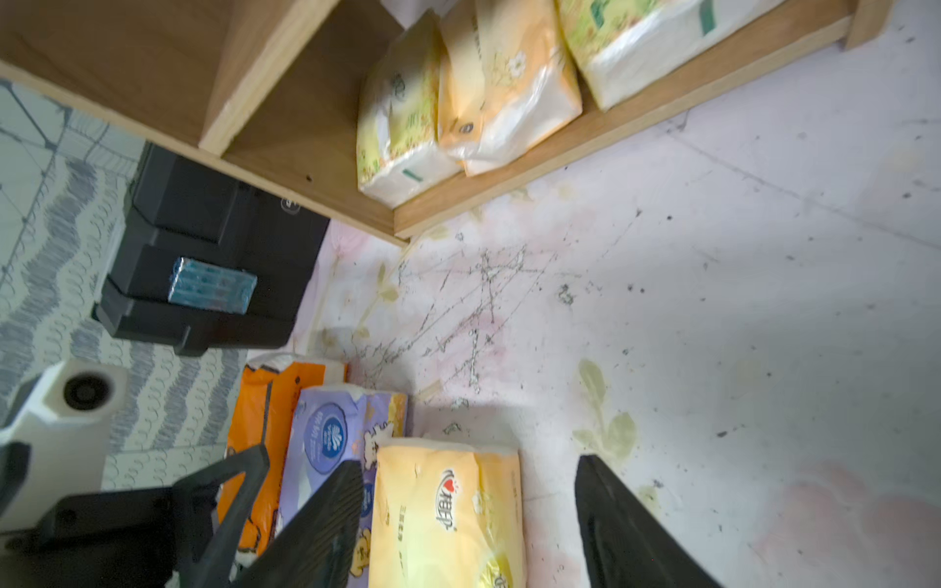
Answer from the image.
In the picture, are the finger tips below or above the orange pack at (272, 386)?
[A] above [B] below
[B]
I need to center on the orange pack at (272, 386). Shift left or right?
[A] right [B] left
[B]
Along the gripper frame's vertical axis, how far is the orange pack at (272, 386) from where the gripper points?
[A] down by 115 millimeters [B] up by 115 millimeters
[A]
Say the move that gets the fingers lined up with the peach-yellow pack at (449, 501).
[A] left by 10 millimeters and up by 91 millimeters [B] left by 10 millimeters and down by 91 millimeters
[B]
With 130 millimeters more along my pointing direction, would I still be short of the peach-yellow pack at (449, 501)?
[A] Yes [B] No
[B]
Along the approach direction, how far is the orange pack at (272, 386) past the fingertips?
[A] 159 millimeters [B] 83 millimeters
[A]
